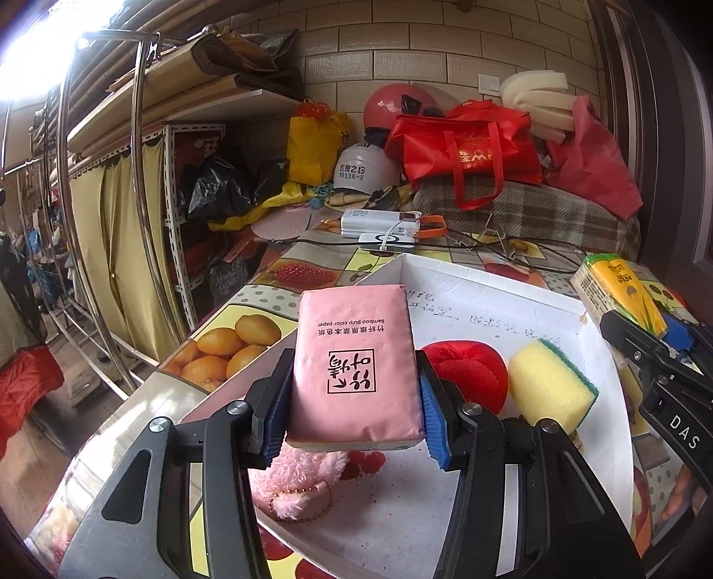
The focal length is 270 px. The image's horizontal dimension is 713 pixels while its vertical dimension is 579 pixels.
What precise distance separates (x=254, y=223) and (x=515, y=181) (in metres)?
0.805

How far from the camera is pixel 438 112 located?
0.655 meters

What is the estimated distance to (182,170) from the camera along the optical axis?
2.410 feet

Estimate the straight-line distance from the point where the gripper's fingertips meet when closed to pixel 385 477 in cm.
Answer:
7.4

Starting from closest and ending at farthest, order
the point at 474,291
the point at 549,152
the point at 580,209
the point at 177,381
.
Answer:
the point at 177,381 < the point at 474,291 < the point at 580,209 < the point at 549,152

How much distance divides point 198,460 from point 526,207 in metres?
0.766

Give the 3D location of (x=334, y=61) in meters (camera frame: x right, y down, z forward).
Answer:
(-0.071, -0.883, 0.779)

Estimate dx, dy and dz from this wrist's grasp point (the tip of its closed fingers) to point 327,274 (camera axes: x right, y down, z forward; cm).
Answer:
(-3.4, -5.8, 24.0)

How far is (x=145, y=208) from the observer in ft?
1.750

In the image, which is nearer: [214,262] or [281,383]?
[281,383]

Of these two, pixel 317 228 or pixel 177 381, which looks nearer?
pixel 177 381

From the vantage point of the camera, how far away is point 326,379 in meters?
0.096

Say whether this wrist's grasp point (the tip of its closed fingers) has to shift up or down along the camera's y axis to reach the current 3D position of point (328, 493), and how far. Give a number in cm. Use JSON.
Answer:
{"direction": "down", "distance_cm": 6.5}

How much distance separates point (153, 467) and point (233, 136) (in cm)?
115.6

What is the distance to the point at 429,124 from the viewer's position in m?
0.581

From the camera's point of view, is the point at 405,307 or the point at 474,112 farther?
the point at 474,112

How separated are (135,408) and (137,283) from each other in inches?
40.74

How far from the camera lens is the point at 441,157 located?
57.6 cm

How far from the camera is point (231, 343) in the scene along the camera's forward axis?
0.757 feet

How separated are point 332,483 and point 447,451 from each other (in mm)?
74

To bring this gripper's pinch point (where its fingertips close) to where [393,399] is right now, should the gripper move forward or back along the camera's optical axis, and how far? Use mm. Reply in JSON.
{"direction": "back", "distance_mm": 41}

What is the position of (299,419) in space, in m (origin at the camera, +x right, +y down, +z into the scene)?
(-0.018, 0.044, 0.087)

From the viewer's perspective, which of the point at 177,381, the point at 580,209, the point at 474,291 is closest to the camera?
the point at 177,381

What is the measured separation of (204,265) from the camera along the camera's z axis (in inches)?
36.46

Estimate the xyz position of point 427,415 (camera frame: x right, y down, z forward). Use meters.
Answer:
(0.025, 0.042, 0.084)

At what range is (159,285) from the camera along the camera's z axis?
63.3cm

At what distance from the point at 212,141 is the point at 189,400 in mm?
999
